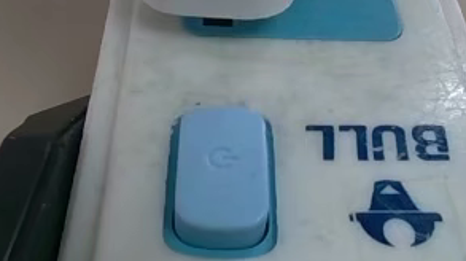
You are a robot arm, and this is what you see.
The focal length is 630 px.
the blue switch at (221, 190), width roughly 1.2 cm
